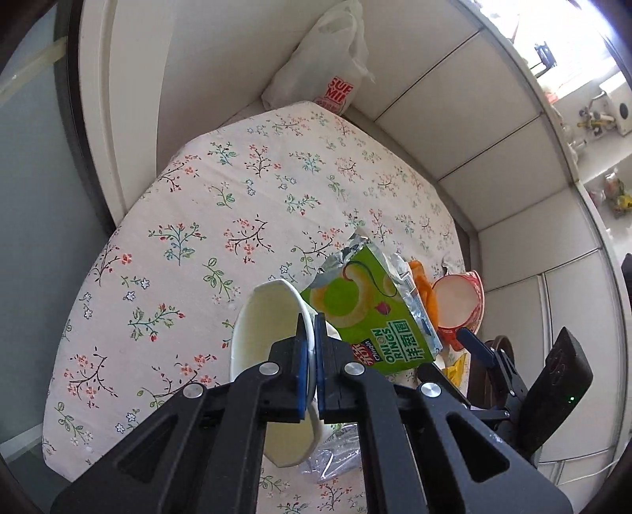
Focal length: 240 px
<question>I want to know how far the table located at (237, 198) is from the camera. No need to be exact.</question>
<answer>~26 centimeters</answer>
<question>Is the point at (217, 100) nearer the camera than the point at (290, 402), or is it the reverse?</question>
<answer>the point at (290, 402)</answer>
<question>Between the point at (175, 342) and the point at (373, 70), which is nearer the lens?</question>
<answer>the point at (175, 342)</answer>
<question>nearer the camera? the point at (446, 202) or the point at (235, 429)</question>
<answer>the point at (235, 429)</answer>
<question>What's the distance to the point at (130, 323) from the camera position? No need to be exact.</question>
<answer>~16 centimeters</answer>
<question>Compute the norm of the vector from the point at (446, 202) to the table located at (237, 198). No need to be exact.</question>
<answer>~112 centimeters</answer>
